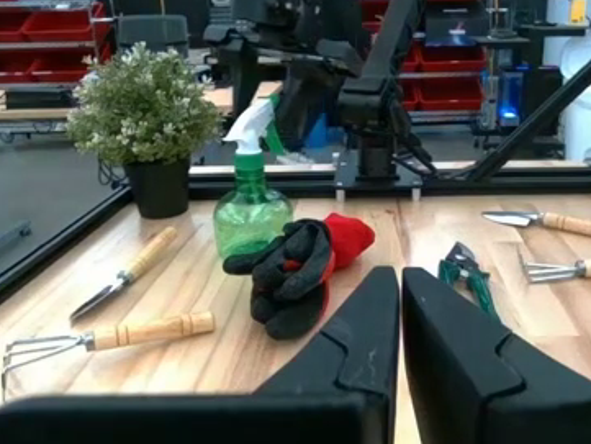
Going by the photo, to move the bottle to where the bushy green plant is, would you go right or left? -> left
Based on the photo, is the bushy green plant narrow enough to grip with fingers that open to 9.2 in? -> Yes
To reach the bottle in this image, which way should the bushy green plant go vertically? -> down
